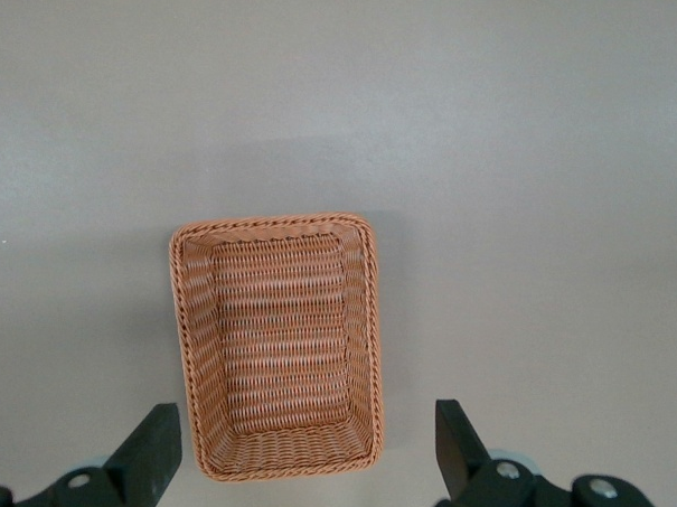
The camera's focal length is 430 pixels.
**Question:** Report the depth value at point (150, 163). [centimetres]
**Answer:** I'd say 54.0 cm.

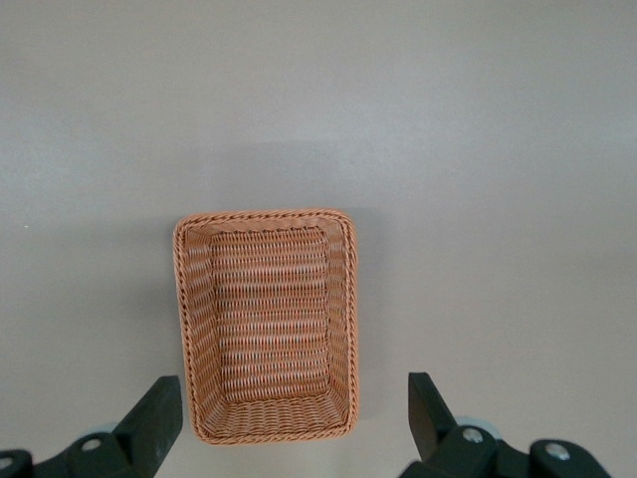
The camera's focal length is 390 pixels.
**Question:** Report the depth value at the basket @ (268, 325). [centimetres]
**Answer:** I'd say 58.9 cm.

